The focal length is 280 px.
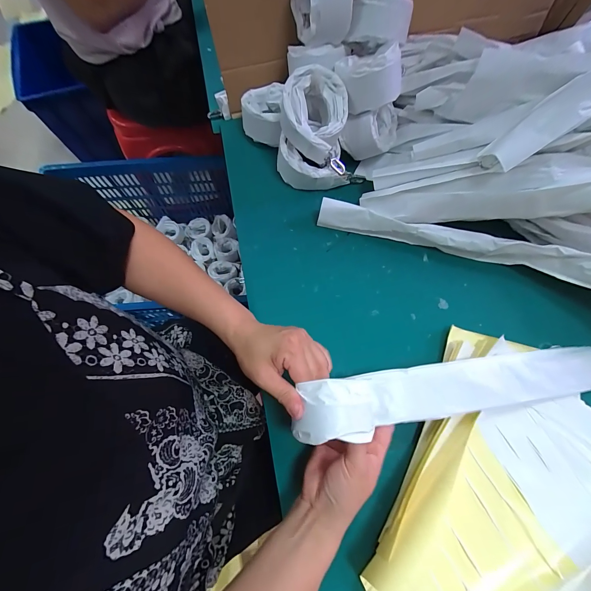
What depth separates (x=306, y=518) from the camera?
27.0 centimetres

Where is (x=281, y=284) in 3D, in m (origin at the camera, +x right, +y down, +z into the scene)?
(-0.020, -0.017, 0.411)

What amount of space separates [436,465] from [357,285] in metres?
0.234

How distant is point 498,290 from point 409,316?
139mm

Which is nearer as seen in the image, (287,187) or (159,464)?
(159,464)

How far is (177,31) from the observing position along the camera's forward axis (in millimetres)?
688

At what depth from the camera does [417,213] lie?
0.414 meters

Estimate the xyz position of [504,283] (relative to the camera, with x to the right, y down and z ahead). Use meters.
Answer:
(0.307, -0.017, 0.411)

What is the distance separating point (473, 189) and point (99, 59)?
0.851 metres

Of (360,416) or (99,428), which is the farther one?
(360,416)

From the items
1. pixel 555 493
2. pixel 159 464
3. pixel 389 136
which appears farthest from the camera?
pixel 389 136

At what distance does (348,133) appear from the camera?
0.420 metres

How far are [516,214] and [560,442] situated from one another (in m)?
0.290

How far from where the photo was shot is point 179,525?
0.217m

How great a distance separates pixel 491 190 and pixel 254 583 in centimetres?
50.2

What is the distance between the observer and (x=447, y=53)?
418 millimetres

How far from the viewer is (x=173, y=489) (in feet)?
0.716

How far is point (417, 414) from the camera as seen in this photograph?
30.9 cm

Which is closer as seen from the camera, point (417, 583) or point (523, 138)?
point (417, 583)

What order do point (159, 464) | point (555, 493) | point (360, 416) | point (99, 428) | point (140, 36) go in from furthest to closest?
point (140, 36), point (555, 493), point (360, 416), point (159, 464), point (99, 428)

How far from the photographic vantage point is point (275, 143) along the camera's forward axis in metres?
0.462

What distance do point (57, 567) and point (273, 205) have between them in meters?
0.429

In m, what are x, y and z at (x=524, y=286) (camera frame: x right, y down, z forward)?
(0.336, -0.014, 0.409)
